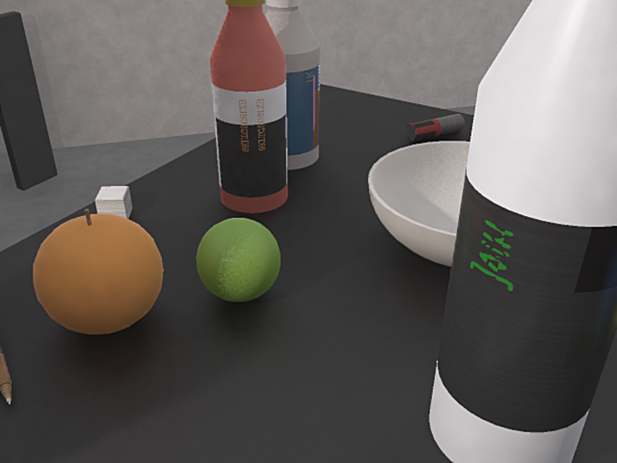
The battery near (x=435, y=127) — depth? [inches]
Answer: About 26.1 inches
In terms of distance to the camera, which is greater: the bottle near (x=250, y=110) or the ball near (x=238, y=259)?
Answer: The bottle
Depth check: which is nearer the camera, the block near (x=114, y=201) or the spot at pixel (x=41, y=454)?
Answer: The spot at pixel (x=41, y=454)
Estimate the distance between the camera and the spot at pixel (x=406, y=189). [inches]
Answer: About 20.8 inches
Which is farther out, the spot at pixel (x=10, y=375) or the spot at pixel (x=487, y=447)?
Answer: The spot at pixel (x=10, y=375)
